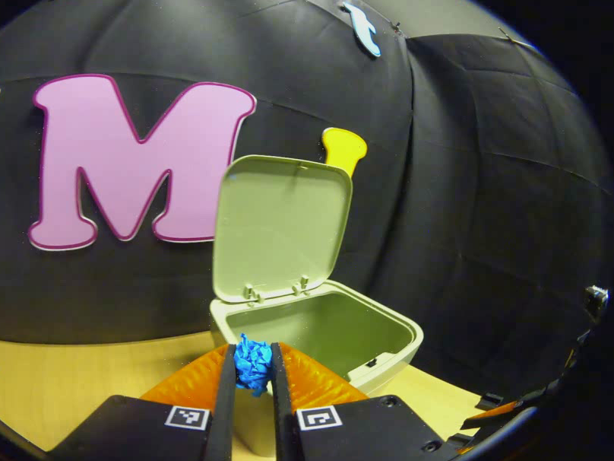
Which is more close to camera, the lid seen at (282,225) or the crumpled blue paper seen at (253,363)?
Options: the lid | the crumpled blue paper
the crumpled blue paper
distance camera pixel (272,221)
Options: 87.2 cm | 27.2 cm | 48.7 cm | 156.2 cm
27.2 cm
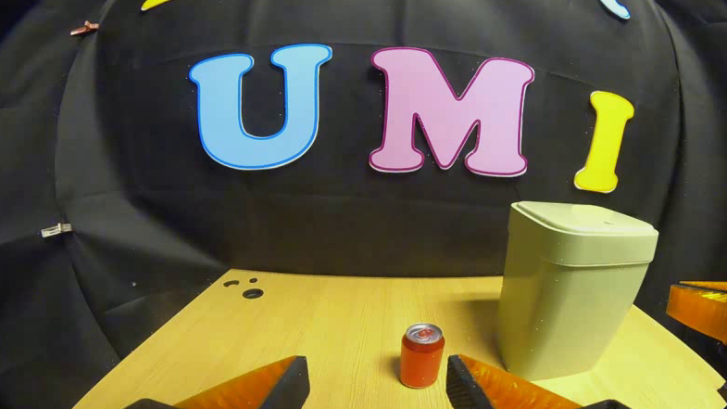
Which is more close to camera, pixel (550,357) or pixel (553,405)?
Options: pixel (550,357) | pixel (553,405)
pixel (553,405)
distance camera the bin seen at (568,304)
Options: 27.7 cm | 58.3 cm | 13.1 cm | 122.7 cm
27.7 cm
